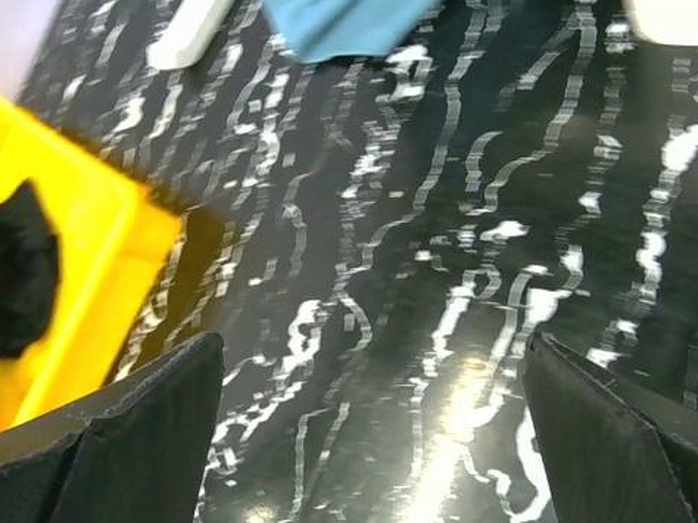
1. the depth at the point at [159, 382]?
0.111 m
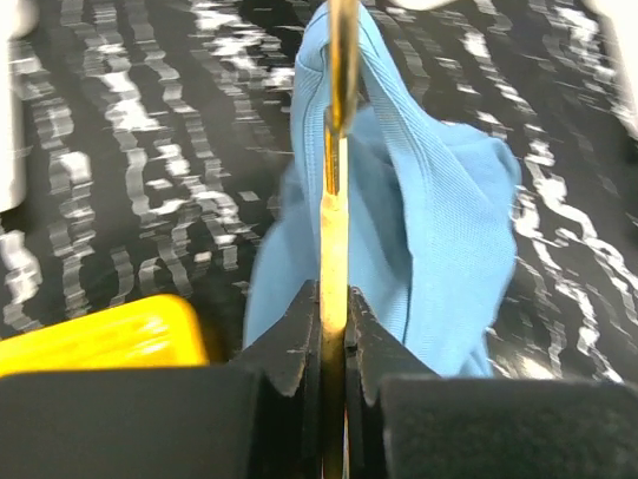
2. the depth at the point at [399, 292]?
0.273 m
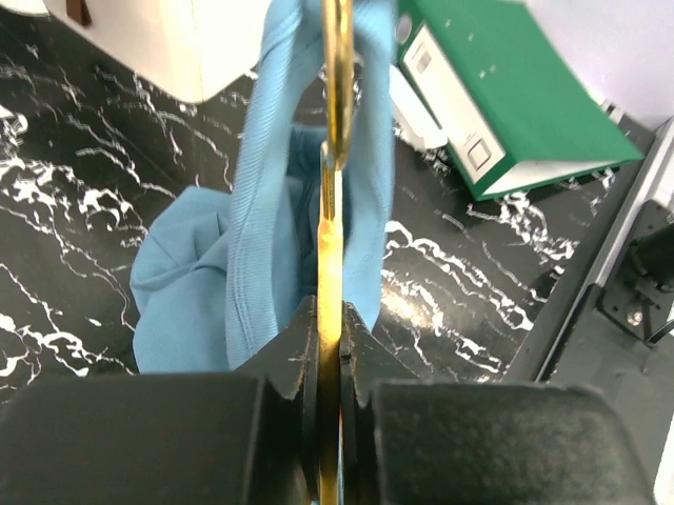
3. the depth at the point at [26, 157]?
0.368 m
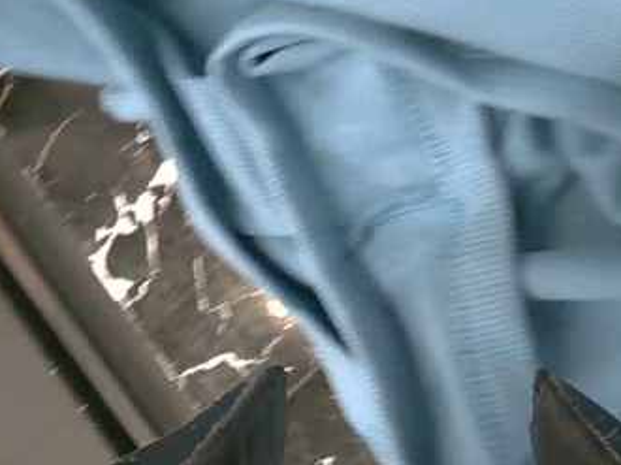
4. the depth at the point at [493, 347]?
0.176 m
